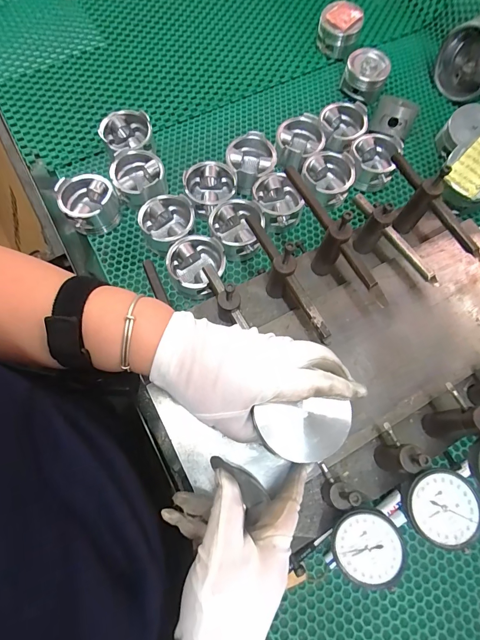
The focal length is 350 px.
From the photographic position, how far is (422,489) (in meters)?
0.27

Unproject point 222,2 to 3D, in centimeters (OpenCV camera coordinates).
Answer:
(-3.7, -67.7, 73.1)

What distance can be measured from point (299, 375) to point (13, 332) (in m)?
0.21

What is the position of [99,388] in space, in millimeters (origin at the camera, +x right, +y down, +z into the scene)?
(-123, 60, 302)

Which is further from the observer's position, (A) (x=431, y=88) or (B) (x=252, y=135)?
(A) (x=431, y=88)

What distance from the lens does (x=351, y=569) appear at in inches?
10.73

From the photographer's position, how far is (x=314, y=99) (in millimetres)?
669

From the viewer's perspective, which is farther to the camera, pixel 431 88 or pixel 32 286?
pixel 431 88

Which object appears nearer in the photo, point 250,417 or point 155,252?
point 250,417

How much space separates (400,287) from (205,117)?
47.7 centimetres

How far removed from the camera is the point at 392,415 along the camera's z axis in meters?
0.34

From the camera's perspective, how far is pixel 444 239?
413mm

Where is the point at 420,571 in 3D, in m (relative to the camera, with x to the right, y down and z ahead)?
(0.213, 0.297, 0.410)

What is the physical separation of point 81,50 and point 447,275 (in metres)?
0.77

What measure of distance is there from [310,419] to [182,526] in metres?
0.13

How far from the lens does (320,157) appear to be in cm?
54.7

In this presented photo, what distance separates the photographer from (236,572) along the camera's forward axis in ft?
0.71

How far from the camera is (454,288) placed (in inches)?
15.34

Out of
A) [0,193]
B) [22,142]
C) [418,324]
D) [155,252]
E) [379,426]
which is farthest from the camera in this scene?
[0,193]

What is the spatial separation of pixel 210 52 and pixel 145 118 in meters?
0.25

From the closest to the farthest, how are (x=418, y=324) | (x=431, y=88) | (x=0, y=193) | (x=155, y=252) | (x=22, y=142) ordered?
(x=418, y=324)
(x=155, y=252)
(x=22, y=142)
(x=431, y=88)
(x=0, y=193)

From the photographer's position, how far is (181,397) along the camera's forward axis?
261 millimetres

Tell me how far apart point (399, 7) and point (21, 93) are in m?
0.80
